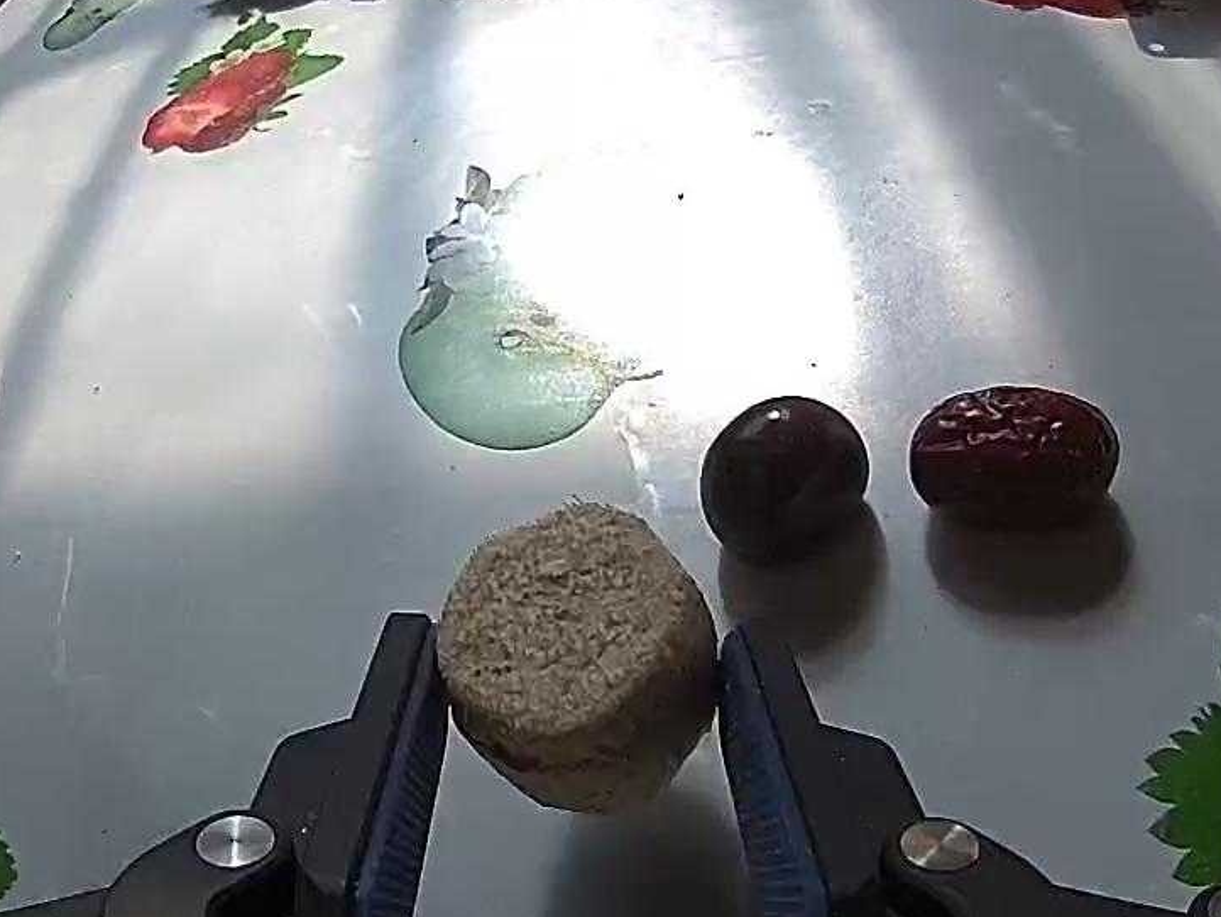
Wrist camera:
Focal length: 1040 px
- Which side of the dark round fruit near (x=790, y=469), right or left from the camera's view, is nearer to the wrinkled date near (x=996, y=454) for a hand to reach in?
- right
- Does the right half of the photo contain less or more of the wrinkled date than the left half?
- more
